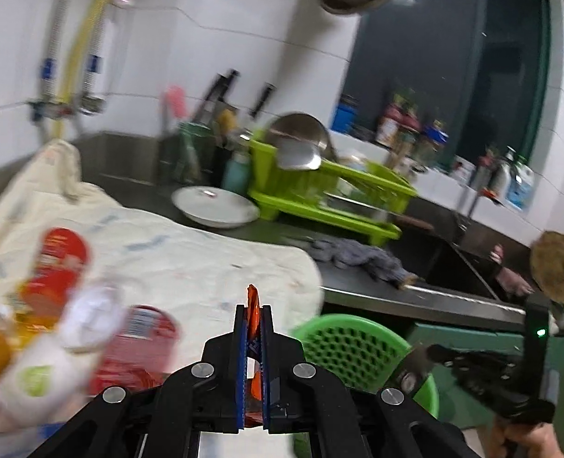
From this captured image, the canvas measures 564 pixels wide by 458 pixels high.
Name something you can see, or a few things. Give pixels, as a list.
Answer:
- orange wrapper (252, 301)

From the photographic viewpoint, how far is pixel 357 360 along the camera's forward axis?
1.635 feet

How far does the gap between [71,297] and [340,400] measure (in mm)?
320

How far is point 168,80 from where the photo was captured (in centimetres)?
62.2

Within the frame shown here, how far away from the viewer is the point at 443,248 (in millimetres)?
995

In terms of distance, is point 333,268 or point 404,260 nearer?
point 333,268

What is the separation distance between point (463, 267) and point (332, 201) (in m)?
0.603

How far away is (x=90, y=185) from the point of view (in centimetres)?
47.9

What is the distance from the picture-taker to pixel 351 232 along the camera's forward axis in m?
0.740

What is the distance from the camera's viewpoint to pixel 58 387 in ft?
0.473

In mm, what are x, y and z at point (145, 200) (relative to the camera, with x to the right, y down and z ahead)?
(-312, -69, 601)

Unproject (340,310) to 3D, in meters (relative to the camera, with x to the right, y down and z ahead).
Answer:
(0.114, 0.153, 0.521)

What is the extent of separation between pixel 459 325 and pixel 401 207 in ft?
1.096

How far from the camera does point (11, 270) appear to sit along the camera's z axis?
0.872 ft

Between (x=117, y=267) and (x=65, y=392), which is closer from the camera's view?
(x=65, y=392)

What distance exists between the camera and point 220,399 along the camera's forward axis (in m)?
0.063

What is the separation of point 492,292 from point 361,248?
521mm

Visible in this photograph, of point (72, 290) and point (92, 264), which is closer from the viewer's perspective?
point (72, 290)
